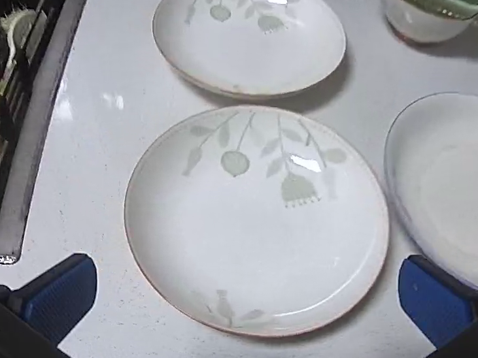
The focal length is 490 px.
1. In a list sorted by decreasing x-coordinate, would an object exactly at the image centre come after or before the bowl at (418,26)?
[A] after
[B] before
[A]
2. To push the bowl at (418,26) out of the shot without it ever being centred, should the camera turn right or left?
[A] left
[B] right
[A]
